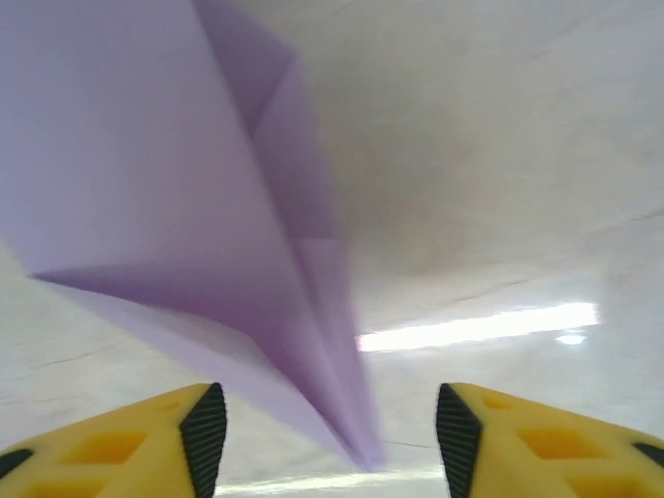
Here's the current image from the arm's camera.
1. What distance separates point <608, 93> from the camera, in centimeters? Answer in a sentence.
Point <608, 93> is at a depth of 10.4 centimetres.
2. How far does point <64, 246> lie from the point of view of this shot, in centimeters? Answer in a sentence.
The camera's distance to point <64, 246> comes out to 12.9 centimetres.
3. How far into the scene is point <301, 70>, counting from the camera, in centimeters? Answer in a sentence.
Along the camera's viewing axis, point <301, 70> is 10.8 centimetres out.
4. Ranking point <489, 330> and point <452, 46> by distance from the camera, which comes out farther? Answer in a sentence.
Between point <489, 330> and point <452, 46>, the greater distance from the camera belongs to point <489, 330>.
5. I need to know if point <432, 210> is closer than 20 centimetres to the camera. Return a boolean.
true
6. What is the distance between point <64, 246> and point <489, 330>, measured point to point, in centimeters? Answer in a sentence.
Measured in 3D, the distance from point <64, 246> to point <489, 330> is 13.7 centimetres.
7. Estimate depth: point <467, 343>. In centimeters, please. Answer in a sentence.
Relative to the camera, point <467, 343> sits at a depth of 12.9 centimetres.
8. What distance separates point <467, 343> from point <452, 46>, in centimeters? Tell me briefly.
Straight-line distance, point <467, 343> to point <452, 46>: 8.7 centimetres.
